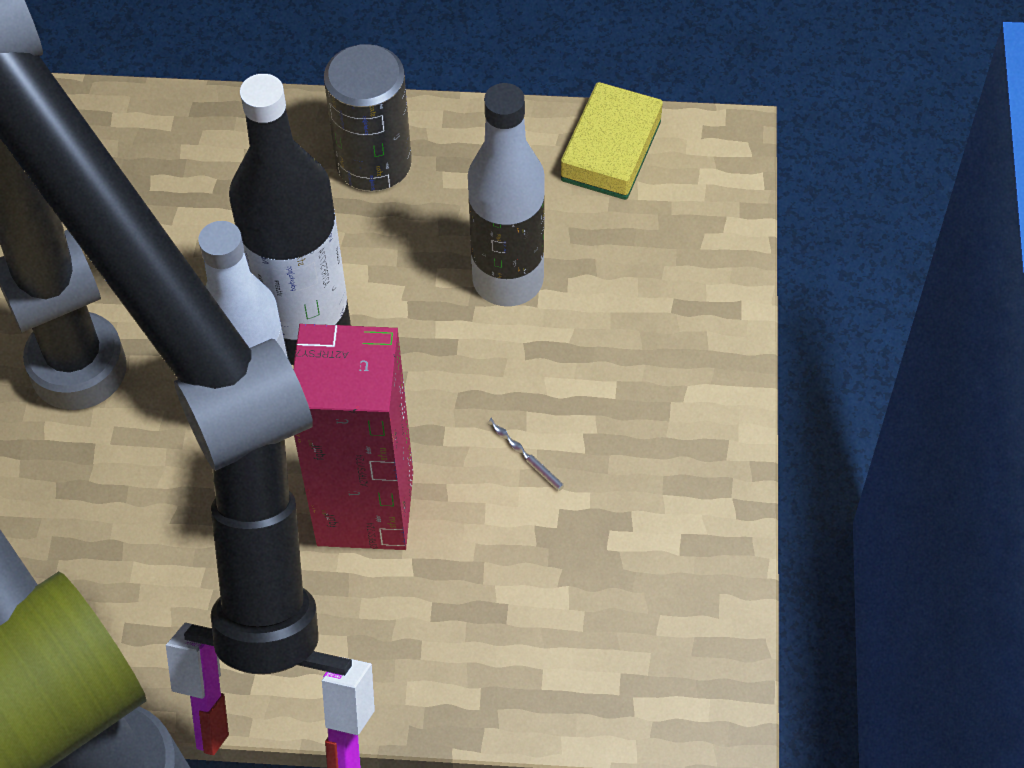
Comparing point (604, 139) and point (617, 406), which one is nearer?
point (617, 406)

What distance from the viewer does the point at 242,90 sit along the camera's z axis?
1364mm

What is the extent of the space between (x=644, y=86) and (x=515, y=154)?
1340 mm

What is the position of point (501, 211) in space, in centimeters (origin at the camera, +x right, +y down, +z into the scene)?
(-0.8, -13.4, 151.7)

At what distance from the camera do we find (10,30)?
3.546ft

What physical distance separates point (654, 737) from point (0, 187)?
603 millimetres

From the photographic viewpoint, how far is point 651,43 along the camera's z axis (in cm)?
282.8

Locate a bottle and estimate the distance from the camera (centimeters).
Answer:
[506, 204], 151.0 centimeters

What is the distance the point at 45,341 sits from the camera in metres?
1.522

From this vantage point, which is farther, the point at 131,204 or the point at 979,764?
the point at 979,764

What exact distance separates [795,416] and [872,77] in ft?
1.903

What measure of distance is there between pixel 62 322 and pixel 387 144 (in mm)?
317

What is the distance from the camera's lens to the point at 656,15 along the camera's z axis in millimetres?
2856

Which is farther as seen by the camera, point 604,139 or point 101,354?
point 604,139

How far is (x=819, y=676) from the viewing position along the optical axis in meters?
2.313

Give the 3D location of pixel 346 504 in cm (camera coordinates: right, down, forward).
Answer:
(-12.3, 8.9, 145.2)

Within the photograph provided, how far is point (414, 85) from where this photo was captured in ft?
9.157

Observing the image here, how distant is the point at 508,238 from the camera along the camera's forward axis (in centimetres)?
154.7
